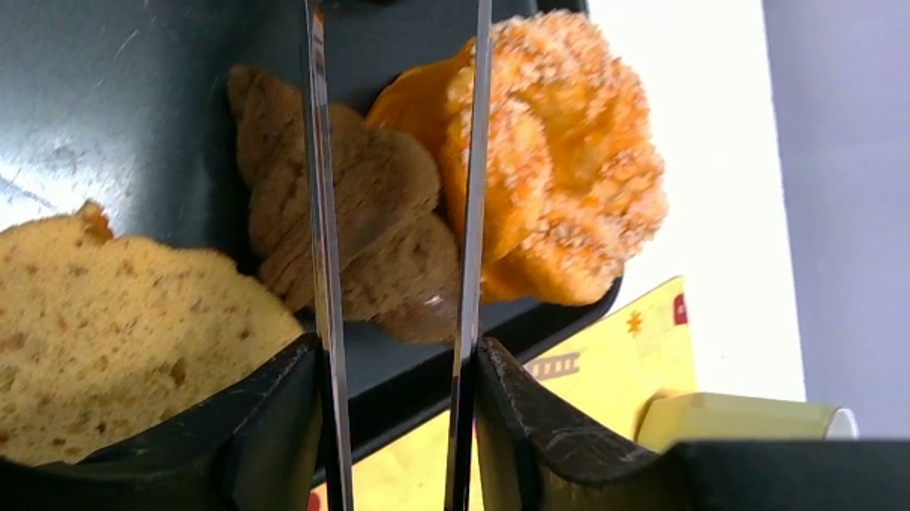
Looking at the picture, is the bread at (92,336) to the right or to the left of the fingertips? Left
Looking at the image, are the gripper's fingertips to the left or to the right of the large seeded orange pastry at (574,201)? Left
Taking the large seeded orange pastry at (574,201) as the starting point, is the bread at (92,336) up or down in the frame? Down
